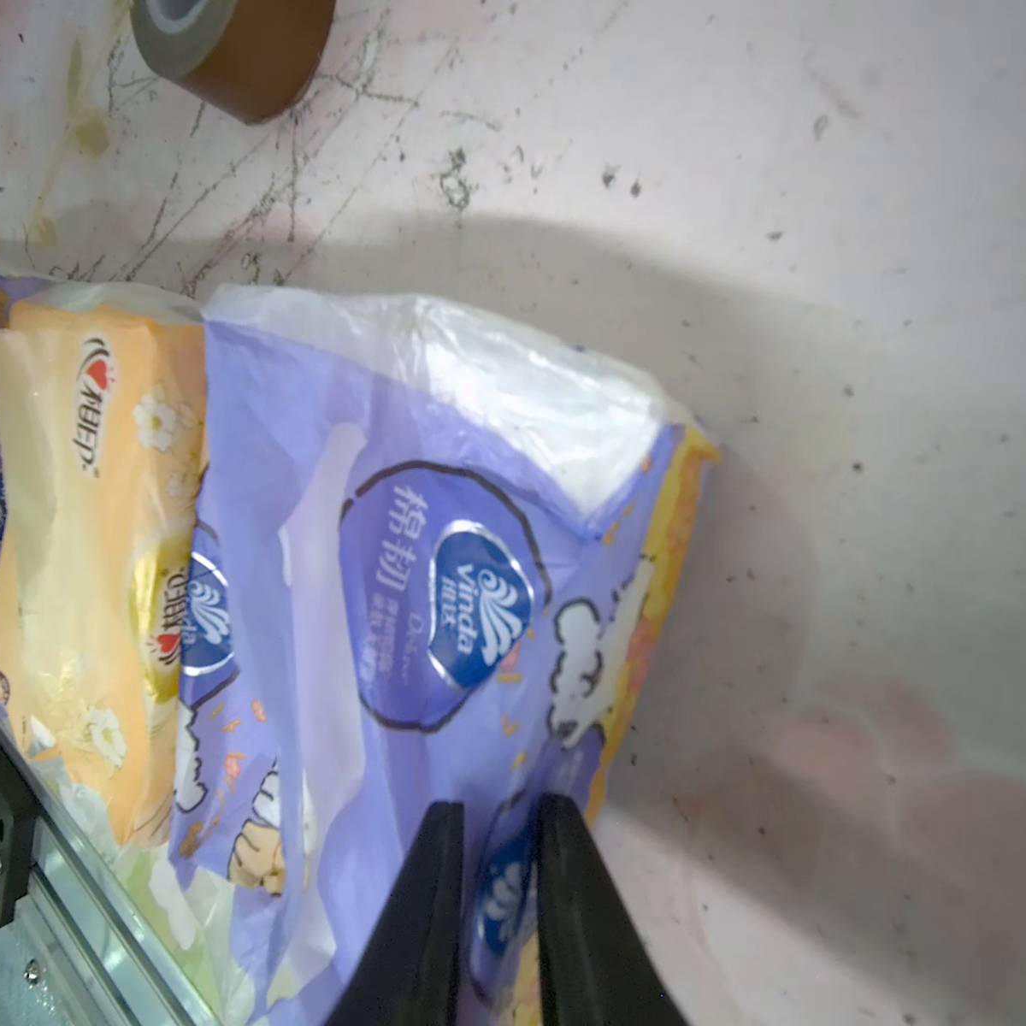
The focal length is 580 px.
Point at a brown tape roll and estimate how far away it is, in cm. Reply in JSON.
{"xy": [240, 51], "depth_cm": 14.6}
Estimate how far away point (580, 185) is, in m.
0.119
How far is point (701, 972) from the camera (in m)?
0.113
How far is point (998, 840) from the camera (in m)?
0.088
